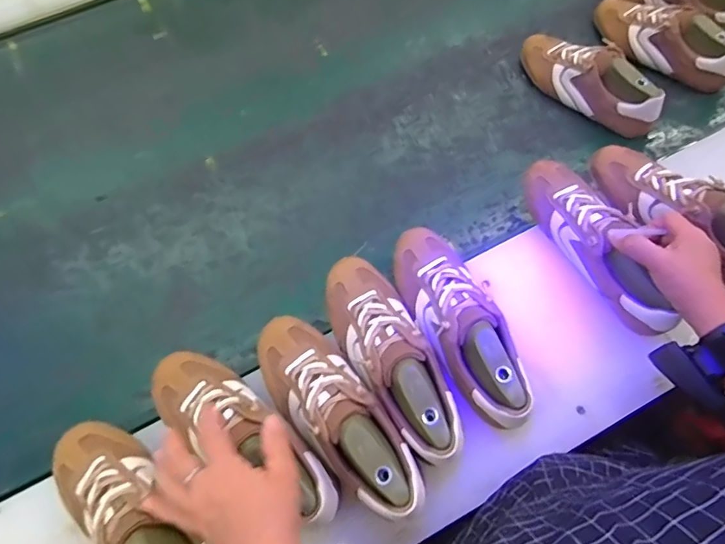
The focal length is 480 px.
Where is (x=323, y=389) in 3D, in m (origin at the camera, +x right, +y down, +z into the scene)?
(-0.038, 0.118, 0.519)

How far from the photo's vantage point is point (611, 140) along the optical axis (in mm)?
743

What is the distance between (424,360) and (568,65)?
55.1 cm

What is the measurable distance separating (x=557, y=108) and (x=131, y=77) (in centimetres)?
79.1

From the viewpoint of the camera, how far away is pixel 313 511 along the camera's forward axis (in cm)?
47.2

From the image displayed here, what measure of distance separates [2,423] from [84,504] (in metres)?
0.249

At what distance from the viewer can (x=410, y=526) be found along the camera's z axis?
54.1 centimetres

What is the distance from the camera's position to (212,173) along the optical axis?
0.796 meters

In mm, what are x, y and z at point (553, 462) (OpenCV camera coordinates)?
(179, 173, 457)

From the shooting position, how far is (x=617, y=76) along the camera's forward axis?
692mm

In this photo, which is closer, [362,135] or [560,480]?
[560,480]

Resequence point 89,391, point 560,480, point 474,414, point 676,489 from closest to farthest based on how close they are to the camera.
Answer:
1. point 676,489
2. point 560,480
3. point 474,414
4. point 89,391

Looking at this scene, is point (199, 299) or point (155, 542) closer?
point (155, 542)

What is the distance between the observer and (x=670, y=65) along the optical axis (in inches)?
29.66

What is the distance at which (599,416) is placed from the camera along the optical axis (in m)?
0.543

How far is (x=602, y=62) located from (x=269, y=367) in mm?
657

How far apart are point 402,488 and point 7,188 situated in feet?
2.670

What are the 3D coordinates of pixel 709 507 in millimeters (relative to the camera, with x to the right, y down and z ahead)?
(174, 116, 244)

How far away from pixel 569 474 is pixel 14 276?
792 millimetres

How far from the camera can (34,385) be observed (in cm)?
70.3

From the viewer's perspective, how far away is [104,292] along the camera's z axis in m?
0.740

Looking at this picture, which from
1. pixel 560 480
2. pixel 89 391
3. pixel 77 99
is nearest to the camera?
pixel 560 480

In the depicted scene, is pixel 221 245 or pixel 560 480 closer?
pixel 560 480
